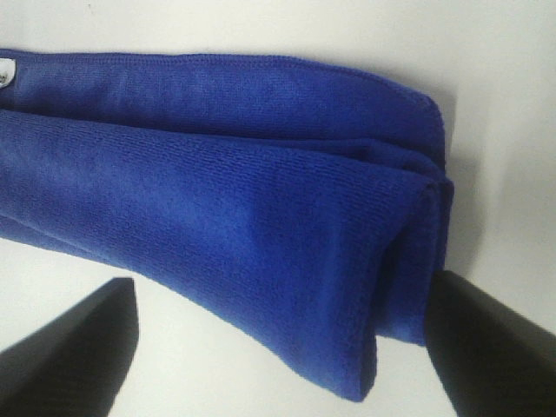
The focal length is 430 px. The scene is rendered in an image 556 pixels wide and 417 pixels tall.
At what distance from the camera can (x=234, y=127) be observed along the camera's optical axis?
0.622ft

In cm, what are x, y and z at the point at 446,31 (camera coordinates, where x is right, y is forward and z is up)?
(6.4, 16.8, 6.2)

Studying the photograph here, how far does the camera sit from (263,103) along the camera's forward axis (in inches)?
7.14

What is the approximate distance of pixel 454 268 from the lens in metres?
0.178

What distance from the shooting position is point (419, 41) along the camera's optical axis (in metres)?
0.172

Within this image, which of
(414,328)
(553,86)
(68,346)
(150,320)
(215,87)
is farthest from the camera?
(150,320)

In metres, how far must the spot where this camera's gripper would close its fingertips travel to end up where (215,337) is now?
0.126

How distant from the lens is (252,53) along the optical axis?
201 millimetres

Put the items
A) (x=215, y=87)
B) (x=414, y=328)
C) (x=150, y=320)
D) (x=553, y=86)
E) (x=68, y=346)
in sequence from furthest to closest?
1. (x=150, y=320)
2. (x=215, y=87)
3. (x=553, y=86)
4. (x=414, y=328)
5. (x=68, y=346)

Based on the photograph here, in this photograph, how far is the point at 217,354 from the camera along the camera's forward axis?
0.767 feet

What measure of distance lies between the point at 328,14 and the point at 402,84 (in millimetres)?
44

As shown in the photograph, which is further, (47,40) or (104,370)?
(47,40)

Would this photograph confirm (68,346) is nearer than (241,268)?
Yes

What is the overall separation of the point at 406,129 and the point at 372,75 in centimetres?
2.6

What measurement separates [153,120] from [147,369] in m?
0.147

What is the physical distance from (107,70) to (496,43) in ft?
0.589

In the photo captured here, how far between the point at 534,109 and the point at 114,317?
15.5cm

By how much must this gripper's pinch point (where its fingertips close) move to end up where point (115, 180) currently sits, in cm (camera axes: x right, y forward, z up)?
(-6.5, 5.4, 3.7)

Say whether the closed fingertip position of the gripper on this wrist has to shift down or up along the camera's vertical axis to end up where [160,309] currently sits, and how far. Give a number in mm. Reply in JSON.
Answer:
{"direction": "down", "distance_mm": 34}

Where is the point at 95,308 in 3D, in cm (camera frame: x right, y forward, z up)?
(-4.0, 9.7, -2.5)

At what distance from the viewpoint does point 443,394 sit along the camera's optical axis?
187 mm

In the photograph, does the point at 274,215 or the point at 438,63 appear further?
the point at 438,63

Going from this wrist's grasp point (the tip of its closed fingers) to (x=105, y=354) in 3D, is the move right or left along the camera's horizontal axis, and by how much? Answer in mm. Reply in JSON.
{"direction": "left", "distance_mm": 39}

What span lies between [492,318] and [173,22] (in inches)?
7.55

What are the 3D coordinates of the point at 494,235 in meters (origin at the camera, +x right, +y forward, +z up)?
(0.084, 0.170, -0.016)

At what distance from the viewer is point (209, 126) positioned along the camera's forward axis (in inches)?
7.74

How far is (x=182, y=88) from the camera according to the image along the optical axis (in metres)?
0.204
